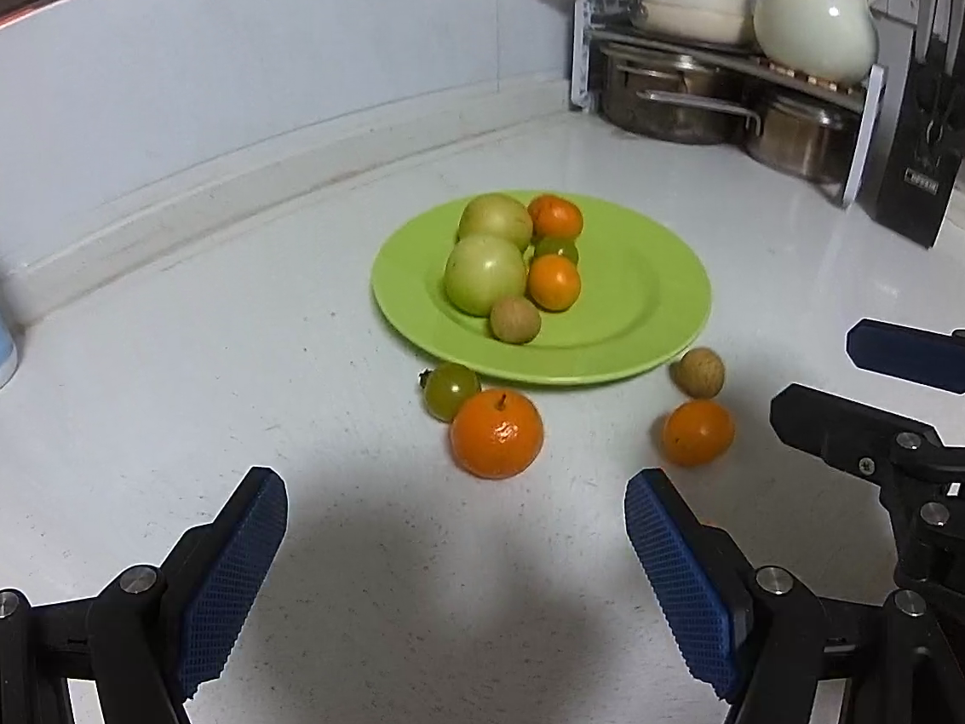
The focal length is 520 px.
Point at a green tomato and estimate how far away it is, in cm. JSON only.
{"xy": [450, 390], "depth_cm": 24.3}
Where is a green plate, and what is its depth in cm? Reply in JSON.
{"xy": [631, 301], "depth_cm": 32.0}
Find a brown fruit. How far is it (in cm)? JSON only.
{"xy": [697, 373], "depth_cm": 25.0}
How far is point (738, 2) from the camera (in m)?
0.469
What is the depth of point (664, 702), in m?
0.144
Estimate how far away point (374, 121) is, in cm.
50.3
